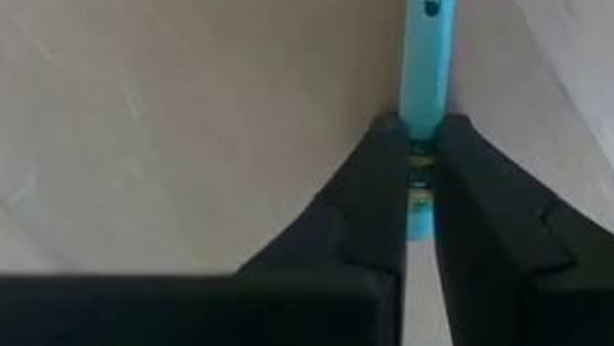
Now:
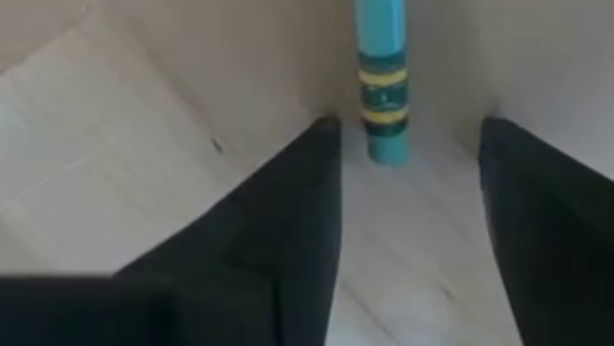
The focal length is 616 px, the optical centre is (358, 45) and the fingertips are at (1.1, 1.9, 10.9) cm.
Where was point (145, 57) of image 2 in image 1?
[49, 257]
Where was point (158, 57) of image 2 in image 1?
[62, 256]
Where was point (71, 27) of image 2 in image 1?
out of view
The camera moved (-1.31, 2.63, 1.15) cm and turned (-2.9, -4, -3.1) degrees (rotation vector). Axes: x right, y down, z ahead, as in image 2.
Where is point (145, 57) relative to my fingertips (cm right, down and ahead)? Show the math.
Same point in image 1: (49, 257)
Lens distortion: small
With the camera's turn undone = (49, 257) rotated by (2.9, 4, 3.1) degrees = (96, 202)
Disparity in y = 202 − 57 = 145 px
Pixels from centre = 202 − 45 = 157 px
Depth = (focal length × move down − pixels from centre × move ahead) ÷ disparity = (616 × 2.63 − 157 × 1.15) ÷ 145 = (1620.08 − 180.55) ÷ 145 = 1439.53 ÷ 145 = 9.9 cm
Right of the camera = (x − centre x) × depth ÷ focal length = (145 − 358) × 9.9 ÷ 616 = -3.4 cm
Down from the camera = (y − centre y) × depth ÷ focal length = (57 − 45) × 9.9 ÷ 616 = 0.2 cm
From the fingertips = (right, down, depth) − fingertips = (-3.4, 0.2, 9.9) − (1.1, 1.9, 10.9) = (-4.5, -1.7, -1.0) cm
Would closing now pinch that exact spot? no
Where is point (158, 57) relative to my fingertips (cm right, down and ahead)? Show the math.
Same point in image 1: (62, 256)
Lens distortion: small
With the camera's turn undone = (62, 256) rotated by (2.9, 4, 3.1) degrees = (108, 202)
Disparity in y = 202 − 57 = 145 px
Pixels from centre = 202 − 45 = 157 px
Depth = (focal length × move down − pixels from centre × move ahead) ÷ disparity = (616 × 2.63 − 157 × 1.15) ÷ 145 = (1620.08 − 180.55) ÷ 145 = 1439.53 ÷ 145 = 9.9 cm
Right of the camera = (x − centre x) × depth ÷ focal length = (158 − 358) × 9.9 ÷ 616 = -3.2 cm
Down from the camera = (y − centre y) × depth ÷ focal length = (57 − 45) × 9.9 ÷ 616 = 0.2 cm
From the fingertips = (right, down, depth) − fingertips = (-3.2, 0.2, 9.9) − (1.1, 1.9, 10.9) = (-4.3, -1.7, -1.0) cm
Would closing now pinch that exact spot? no
